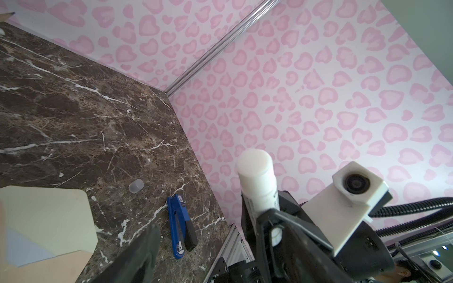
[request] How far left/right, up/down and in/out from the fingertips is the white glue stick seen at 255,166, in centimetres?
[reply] Right 2.3 centimeters, then up 2.9 centimeters, then forward 2.1 centimeters.
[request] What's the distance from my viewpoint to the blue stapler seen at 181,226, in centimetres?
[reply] 42.8 centimeters.
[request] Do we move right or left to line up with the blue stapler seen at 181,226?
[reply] Left.
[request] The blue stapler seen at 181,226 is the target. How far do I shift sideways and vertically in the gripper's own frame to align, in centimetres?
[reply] Left 10.1 centimeters, then down 29.6 centimeters.
